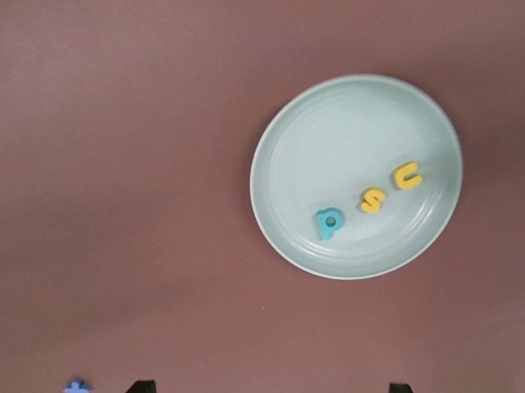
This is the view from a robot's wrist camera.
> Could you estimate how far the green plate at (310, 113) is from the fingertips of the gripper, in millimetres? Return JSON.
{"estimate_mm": 263}
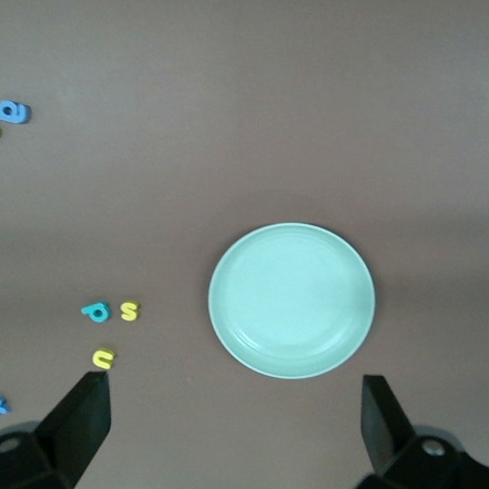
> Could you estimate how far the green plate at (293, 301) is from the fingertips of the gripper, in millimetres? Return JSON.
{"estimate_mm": 377}
